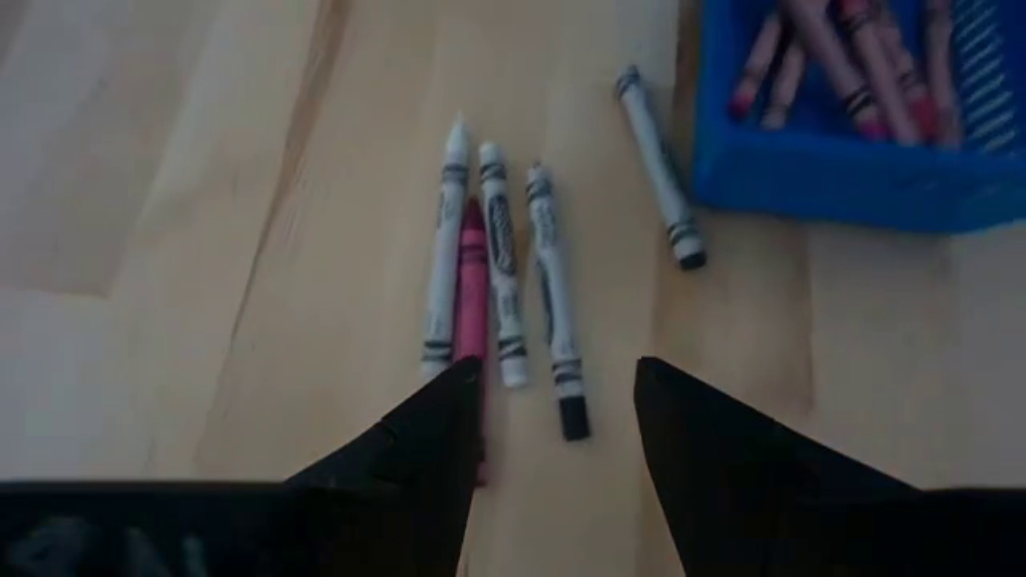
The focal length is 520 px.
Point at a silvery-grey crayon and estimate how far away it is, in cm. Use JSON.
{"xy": [568, 375], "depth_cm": 15.3}
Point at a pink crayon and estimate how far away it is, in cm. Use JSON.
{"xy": [472, 286], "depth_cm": 16.3}
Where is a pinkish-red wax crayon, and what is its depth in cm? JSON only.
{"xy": [763, 48], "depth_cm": 18.5}
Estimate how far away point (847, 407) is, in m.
0.15
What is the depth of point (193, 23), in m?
0.20
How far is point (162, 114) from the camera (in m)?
0.19
